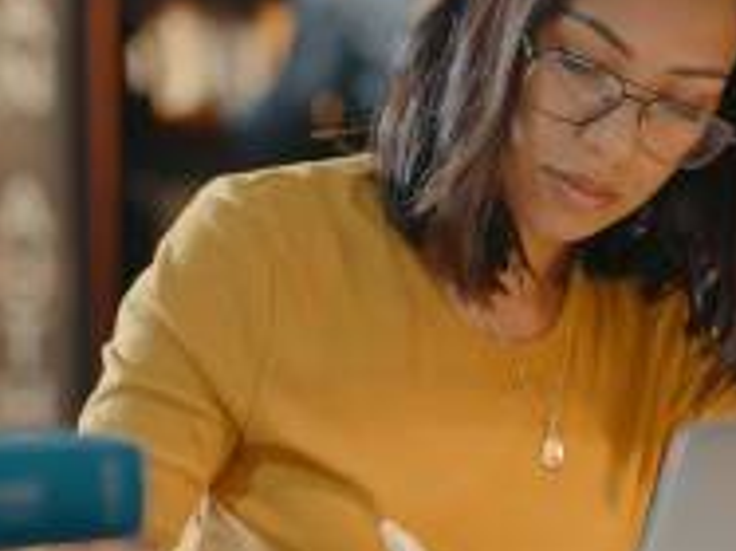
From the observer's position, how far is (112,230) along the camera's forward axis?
5349mm

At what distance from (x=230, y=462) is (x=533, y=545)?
0.74 ft

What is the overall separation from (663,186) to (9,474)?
1019 millimetres

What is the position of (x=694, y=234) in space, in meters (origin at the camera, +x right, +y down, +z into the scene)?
(0.25, -0.03, 2.11)

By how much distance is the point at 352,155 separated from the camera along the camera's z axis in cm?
215

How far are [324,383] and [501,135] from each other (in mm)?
218

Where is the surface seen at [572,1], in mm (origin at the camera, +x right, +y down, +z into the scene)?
(141, -188, 1886)

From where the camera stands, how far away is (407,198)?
2.01m

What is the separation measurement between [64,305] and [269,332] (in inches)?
135

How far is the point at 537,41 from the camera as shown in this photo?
1895 mm

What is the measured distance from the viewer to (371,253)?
6.60 feet

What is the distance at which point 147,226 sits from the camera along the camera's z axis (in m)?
5.50

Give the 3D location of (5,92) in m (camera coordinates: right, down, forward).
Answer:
(-0.68, -0.35, 5.30)

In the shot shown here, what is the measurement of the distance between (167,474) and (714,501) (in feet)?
2.40

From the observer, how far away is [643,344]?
82.8 inches

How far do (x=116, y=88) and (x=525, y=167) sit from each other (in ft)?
11.4

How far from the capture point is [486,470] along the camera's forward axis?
1984mm

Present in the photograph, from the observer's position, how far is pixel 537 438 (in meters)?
2.01
